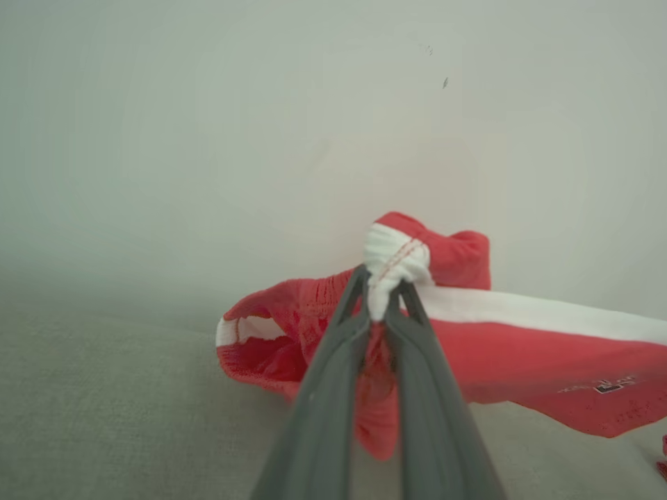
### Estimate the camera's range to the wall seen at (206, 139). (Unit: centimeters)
28.9 centimeters.

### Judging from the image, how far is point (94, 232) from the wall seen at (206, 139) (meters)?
0.134 meters.

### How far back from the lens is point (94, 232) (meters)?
0.320 meters.

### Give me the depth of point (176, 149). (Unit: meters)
0.291 meters.

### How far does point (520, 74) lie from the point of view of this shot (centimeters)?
29.2 centimeters.

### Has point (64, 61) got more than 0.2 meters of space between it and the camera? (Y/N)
Y.

